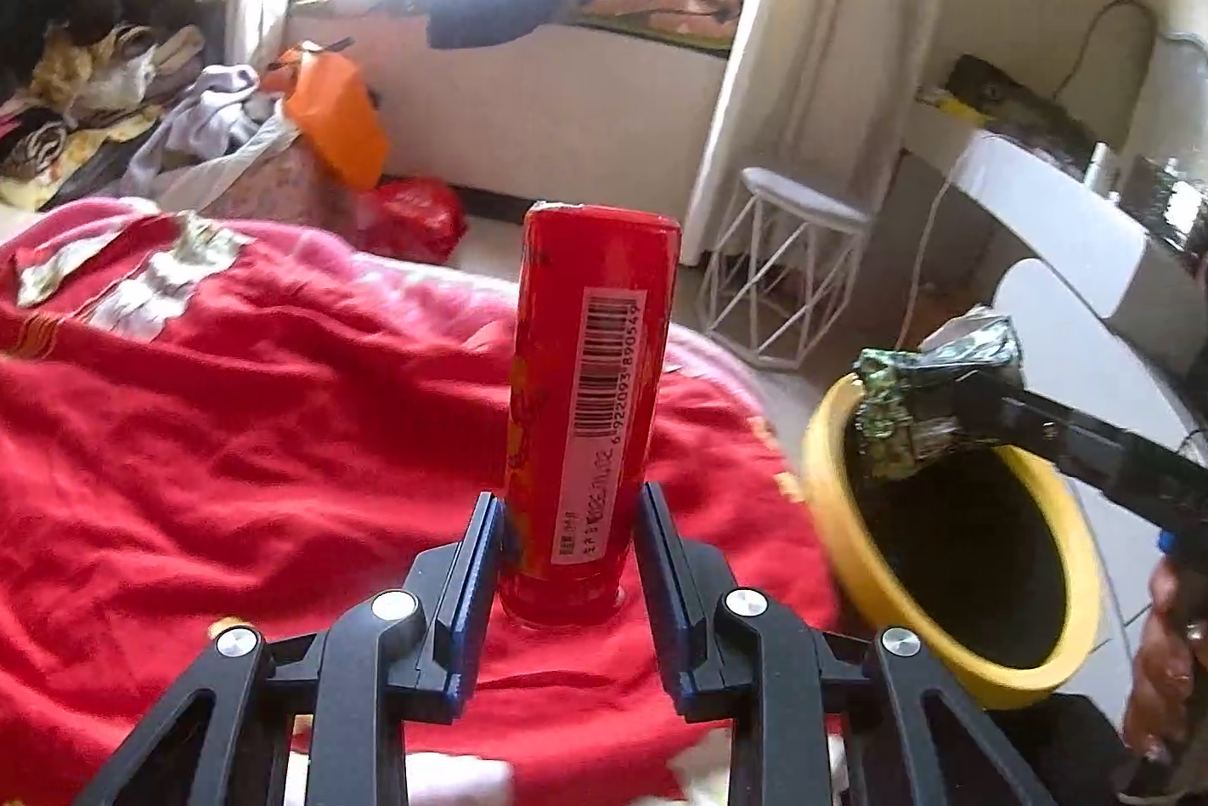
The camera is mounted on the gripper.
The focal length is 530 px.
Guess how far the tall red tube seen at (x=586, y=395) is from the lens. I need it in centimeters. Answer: 9.2
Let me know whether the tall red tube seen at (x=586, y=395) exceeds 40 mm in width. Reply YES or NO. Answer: NO.
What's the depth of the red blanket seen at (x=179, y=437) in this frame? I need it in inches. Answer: 8.5
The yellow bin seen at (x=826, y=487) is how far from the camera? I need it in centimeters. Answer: 24.7
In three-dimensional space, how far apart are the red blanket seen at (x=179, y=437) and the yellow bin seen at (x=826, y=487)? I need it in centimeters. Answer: 33.8
